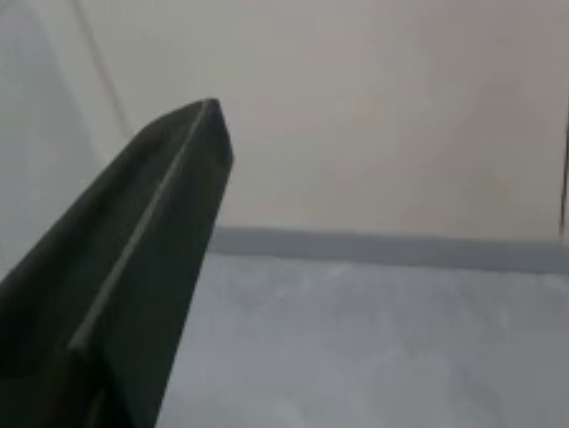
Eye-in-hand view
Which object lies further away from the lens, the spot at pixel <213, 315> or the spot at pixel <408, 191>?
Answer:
The spot at pixel <213, 315>.
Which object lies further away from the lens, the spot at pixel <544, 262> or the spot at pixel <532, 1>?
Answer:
The spot at pixel <544, 262>.
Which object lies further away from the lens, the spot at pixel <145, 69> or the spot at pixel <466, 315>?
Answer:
The spot at pixel <466, 315>.
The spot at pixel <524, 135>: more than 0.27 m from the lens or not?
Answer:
Yep.
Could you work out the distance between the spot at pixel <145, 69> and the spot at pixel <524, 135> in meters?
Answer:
Approximately 0.320 m.
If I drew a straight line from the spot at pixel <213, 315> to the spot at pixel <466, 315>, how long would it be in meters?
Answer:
Approximately 0.265 m.
